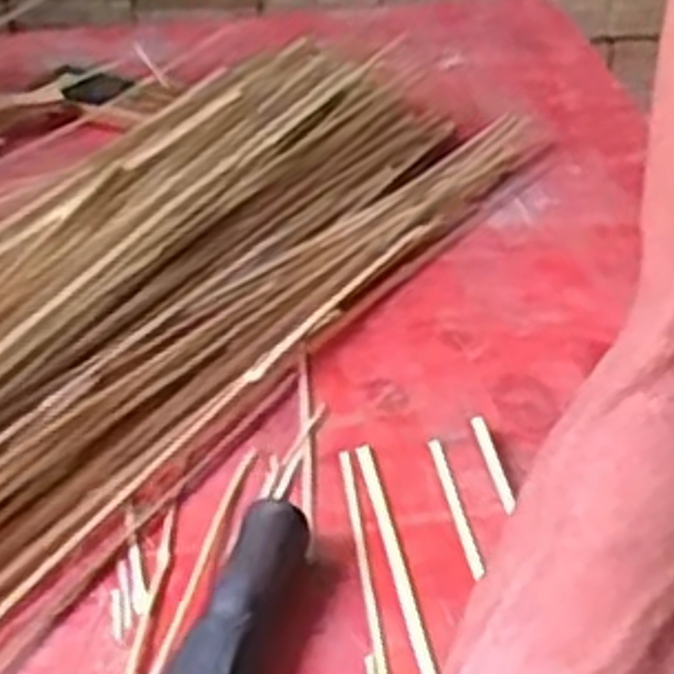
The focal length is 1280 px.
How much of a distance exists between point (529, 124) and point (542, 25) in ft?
0.652

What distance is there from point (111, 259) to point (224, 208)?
9.1 cm

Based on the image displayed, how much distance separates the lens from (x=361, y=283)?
78.2 cm

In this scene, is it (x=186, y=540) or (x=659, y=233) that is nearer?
(x=659, y=233)

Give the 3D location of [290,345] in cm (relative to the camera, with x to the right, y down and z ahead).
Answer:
(-2.6, 0.5, 73.4)

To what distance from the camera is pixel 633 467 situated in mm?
305

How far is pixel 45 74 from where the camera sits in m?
1.047

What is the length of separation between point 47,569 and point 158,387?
123 mm

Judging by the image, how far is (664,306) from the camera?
0.305 m

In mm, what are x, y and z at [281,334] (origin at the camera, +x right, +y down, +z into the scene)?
(-32, -1, 740)

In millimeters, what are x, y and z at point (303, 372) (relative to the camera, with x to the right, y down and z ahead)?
(-19, 20, 730)

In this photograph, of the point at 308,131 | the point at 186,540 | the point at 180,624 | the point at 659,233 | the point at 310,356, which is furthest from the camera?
the point at 308,131

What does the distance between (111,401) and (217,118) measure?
0.254 metres

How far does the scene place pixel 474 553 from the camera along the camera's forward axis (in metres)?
0.617

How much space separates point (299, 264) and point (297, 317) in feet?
0.141

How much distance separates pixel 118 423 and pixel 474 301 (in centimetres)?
24.3

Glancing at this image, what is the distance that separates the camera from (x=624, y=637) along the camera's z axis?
29.0 centimetres

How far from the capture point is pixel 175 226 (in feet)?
2.477

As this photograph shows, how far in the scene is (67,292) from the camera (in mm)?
699

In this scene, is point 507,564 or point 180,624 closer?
point 507,564

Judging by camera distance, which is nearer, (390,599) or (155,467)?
(390,599)

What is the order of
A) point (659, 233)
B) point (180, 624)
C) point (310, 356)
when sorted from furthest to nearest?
point (310, 356)
point (180, 624)
point (659, 233)

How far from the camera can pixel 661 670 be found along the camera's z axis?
0.956ft
